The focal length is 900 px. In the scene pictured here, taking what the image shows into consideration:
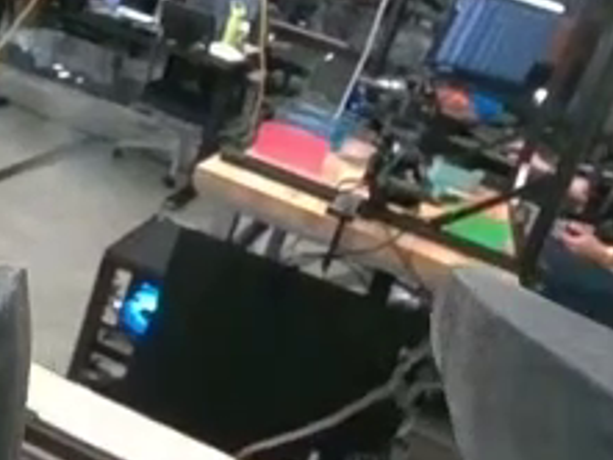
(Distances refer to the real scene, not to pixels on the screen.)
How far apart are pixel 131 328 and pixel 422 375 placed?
5.632ft

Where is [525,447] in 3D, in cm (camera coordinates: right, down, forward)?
(2.0, 2.0, 9.1)

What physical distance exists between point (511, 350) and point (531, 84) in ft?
11.787

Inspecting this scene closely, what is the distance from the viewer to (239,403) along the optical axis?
2.168 m

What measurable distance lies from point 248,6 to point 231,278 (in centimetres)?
284.5

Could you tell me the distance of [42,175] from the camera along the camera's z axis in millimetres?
4242

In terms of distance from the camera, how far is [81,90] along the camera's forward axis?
505.8 centimetres

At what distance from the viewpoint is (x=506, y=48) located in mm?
3527

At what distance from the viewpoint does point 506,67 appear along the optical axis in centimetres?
354.5

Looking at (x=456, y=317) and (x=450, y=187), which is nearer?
(x=456, y=317)

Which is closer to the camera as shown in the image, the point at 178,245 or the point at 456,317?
the point at 456,317

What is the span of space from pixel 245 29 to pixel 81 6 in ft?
2.957

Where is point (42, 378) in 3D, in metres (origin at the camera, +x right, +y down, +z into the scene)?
(-0.294, 0.166, 0.982)

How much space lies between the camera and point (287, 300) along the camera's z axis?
2094 millimetres

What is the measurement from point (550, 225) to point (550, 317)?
2.244m

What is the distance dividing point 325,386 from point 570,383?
204.5cm

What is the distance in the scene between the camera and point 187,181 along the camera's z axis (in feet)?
15.923

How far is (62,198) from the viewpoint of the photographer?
4.052 m

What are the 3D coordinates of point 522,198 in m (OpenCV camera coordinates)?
(0.561, -0.091, 2.529)

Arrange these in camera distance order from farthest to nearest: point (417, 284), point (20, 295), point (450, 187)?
point (450, 187), point (417, 284), point (20, 295)

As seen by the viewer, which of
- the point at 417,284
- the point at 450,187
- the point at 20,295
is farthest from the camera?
the point at 450,187

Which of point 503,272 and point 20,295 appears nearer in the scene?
point 20,295

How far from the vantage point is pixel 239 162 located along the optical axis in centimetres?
226.6
